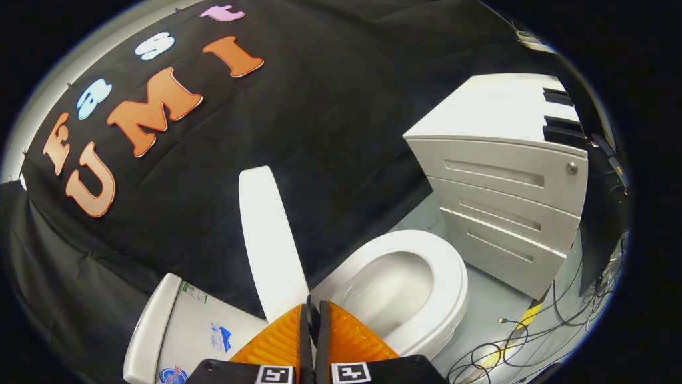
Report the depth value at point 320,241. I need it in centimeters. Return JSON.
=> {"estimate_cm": 104.2}
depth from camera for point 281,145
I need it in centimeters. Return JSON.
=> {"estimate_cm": 85.4}
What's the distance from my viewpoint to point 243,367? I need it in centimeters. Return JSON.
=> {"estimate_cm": 5.0}
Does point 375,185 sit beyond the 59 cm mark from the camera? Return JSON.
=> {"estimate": true}
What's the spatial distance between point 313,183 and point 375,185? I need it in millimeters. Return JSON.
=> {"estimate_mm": 320}
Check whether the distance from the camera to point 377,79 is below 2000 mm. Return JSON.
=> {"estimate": true}
